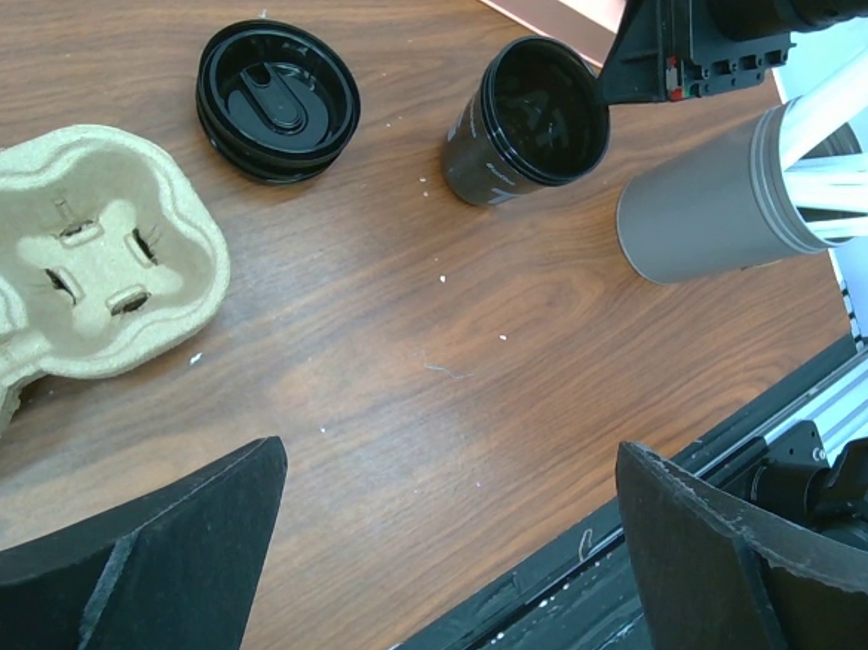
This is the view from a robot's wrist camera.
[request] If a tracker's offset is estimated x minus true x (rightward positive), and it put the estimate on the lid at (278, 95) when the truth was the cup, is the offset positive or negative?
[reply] Negative.
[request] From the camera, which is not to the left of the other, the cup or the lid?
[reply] The cup.
